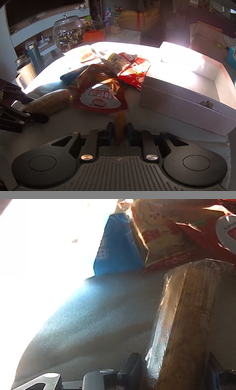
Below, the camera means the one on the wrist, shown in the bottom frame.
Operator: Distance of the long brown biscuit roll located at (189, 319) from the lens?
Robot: 0.132 m from the camera.
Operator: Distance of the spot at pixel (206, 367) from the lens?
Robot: 0.118 m from the camera.
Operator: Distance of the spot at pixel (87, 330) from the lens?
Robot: 0.194 m from the camera.
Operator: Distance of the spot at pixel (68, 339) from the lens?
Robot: 0.192 m from the camera.
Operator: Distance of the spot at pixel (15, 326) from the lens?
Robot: 0.209 m from the camera.
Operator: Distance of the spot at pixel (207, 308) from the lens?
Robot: 0.135 m from the camera.
